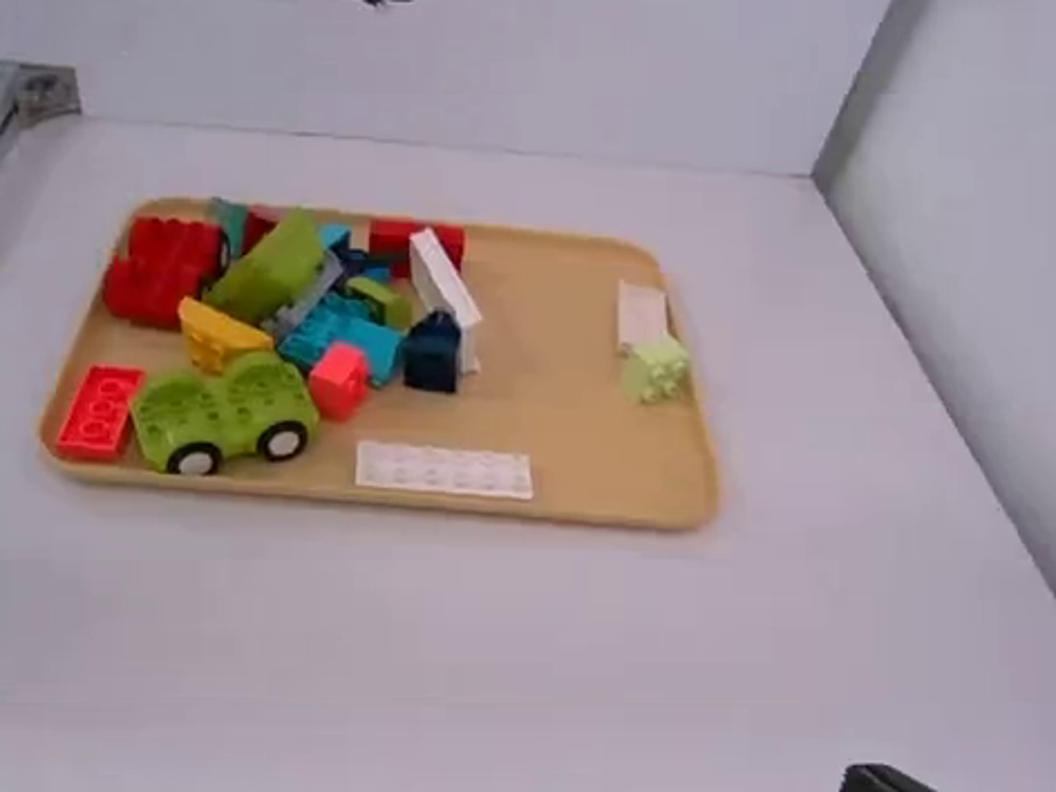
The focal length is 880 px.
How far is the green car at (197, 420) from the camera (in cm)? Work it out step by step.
True size ≈ 9.6 cm
Edge pixels: (132, 434), (310, 398)
Apparent size = √((310 − 132)² + (434 − 398)²) = 182 px
Depth = focal length × true size / apparent size = 880 × 9.6 / 182 = 46.4 cm
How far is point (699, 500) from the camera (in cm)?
49.7
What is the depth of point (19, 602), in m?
0.414
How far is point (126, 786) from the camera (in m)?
0.364
